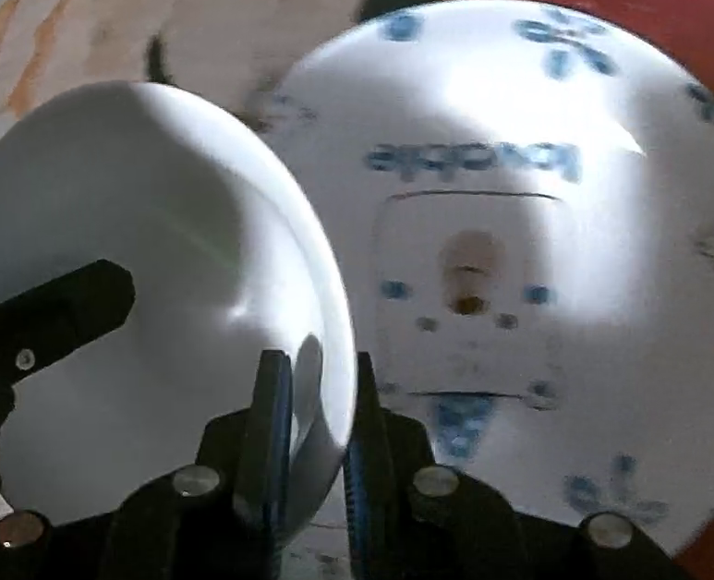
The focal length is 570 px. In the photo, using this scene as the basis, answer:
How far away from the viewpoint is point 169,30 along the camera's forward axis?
0.838 ft

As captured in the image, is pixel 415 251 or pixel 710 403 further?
pixel 415 251

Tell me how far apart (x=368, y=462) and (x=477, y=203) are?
0.376 ft

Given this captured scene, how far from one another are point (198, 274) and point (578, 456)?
0.415 feet

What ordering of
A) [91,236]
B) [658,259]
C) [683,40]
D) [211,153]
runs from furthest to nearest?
1. [683,40]
2. [658,259]
3. [91,236]
4. [211,153]

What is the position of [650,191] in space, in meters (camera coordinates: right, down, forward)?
(0.093, -0.029, 0.161)

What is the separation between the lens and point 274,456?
8.7 cm

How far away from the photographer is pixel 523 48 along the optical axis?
0.539ft

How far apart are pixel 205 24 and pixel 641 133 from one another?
0.671 feet

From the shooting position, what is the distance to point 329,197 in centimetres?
19.3

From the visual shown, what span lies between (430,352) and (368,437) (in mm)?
90

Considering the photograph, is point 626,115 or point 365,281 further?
point 365,281

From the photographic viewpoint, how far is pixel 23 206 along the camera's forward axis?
12.5cm

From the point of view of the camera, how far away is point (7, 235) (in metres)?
0.126

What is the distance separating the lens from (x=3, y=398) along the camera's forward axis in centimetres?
9.5

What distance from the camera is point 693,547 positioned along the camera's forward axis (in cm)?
17.6

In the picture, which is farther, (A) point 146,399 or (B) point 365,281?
(B) point 365,281

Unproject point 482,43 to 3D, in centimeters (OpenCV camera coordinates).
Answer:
(4.1, -7.7, 16.6)

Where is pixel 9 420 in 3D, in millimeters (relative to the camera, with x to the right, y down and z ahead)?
(-91, 37, 128)

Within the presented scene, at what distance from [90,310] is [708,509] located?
170 mm

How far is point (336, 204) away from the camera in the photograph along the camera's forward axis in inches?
7.59

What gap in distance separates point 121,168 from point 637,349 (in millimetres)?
158

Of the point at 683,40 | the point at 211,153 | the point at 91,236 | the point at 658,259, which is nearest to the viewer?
the point at 211,153
